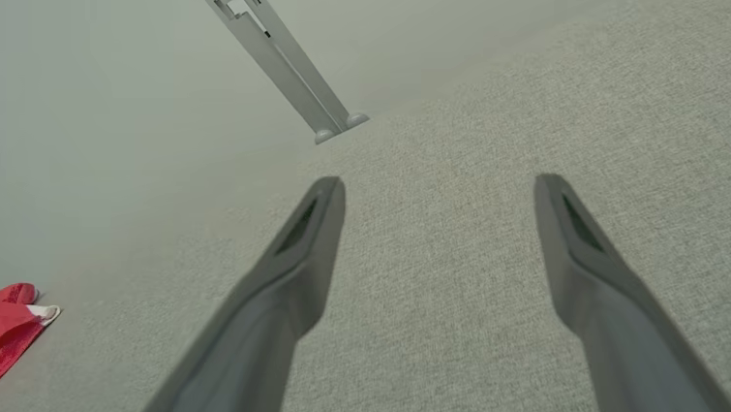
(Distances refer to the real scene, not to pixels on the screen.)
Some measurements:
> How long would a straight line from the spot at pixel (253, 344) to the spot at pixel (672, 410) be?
5.7 cm
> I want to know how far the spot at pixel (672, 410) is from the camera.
5.9 cm
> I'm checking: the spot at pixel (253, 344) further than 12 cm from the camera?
No
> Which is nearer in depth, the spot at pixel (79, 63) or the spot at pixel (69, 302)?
The spot at pixel (69, 302)
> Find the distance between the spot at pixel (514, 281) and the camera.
23.2 cm
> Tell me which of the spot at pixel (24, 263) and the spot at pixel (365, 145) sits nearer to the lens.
The spot at pixel (365, 145)
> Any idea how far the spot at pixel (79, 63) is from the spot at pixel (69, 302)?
43.6 cm
